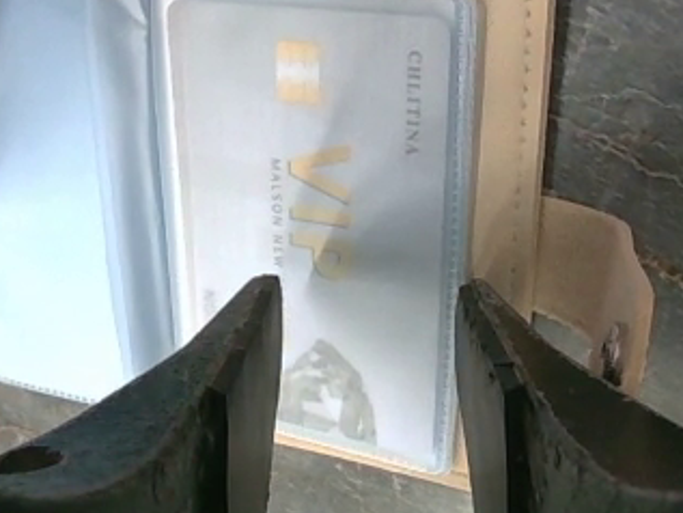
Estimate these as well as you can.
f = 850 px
Operator: Which is closest to the camera between the spot at (358, 115) and the spot at (100, 393)? Answer in a sentence.
Robot: Checking the spot at (358, 115) against the spot at (100, 393), the one with less depth is the spot at (358, 115).
Operator: What's the difference between how far the spot at (580, 322) is and how far the spot at (154, 427) is from the camera? Answer in a sentence.
Robot: Seen from the camera, the spot at (580, 322) lies further off than the spot at (154, 427) by about 6.0 centimeters.
Operator: Is the camera closer to the spot at (328, 384) than to the spot at (602, 425)? (yes/no)
Robot: No
Operator: Please tell me the depth of the spot at (182, 223) as seen from the camera. Tell me briefly.
Robot: The depth of the spot at (182, 223) is 17.1 centimeters.
Operator: what is distance between the spot at (154, 427) and the spot at (100, 393)
Answer in a sentence.
Robot: distance from the spot at (154, 427) to the spot at (100, 393) is roughly 12.0 centimeters
